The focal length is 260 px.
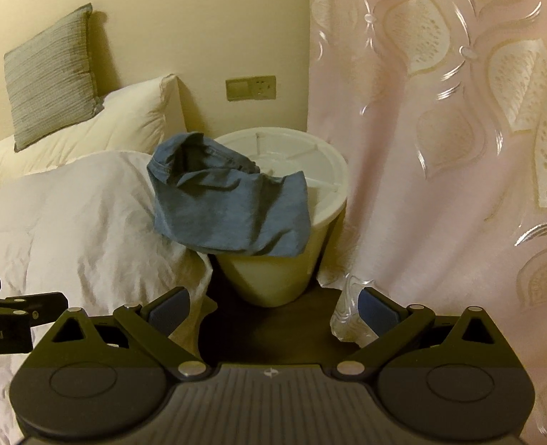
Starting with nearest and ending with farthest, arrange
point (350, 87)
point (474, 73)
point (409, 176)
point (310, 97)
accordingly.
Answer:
point (474, 73) < point (409, 176) < point (350, 87) < point (310, 97)

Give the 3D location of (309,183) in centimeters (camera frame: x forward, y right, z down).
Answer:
(65.1, 8.9, -9.5)

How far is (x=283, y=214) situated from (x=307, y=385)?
476 millimetres

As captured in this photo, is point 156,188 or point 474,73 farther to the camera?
point 156,188

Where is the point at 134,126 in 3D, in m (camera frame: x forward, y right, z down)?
(0.598, -0.357, -0.251)

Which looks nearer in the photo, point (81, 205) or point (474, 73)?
point (474, 73)

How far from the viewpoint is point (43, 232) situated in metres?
0.462

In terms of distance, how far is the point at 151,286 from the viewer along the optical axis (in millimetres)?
492

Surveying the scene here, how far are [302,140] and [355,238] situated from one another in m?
0.305

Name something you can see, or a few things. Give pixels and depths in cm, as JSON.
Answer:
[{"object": "stool", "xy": [328, 176], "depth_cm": 64.9}]

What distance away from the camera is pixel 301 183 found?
0.549 meters

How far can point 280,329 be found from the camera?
0.897 metres

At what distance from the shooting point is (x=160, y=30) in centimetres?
53.7

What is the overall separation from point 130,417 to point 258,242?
0.483 meters

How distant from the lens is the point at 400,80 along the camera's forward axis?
1.154ft

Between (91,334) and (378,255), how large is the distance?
0.495m

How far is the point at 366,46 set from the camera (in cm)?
36.1

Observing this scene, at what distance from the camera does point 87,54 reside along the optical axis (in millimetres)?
481
